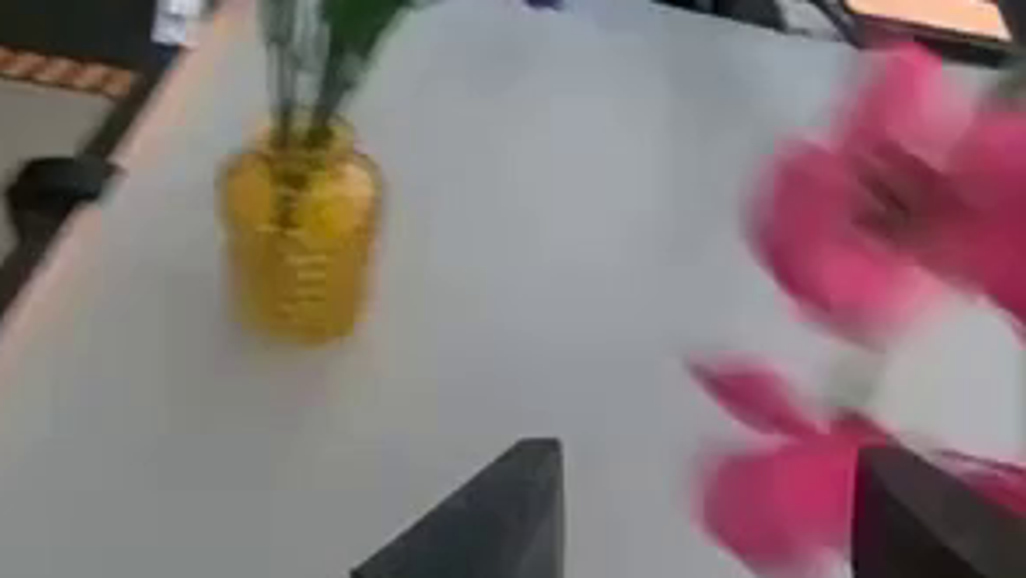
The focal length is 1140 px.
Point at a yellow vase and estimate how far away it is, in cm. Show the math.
Location: (299, 194)
Endpoints: (225, 232), (376, 232)
Apparent size = 376 - 225 = 151 px
True size ≈ 6.6 cm
Depth = focal length · true size / apparent size = 1140 · 6.6 / 151 = 49.8 cm
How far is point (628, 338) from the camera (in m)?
0.579
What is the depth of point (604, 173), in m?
0.683
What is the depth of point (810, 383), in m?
0.575
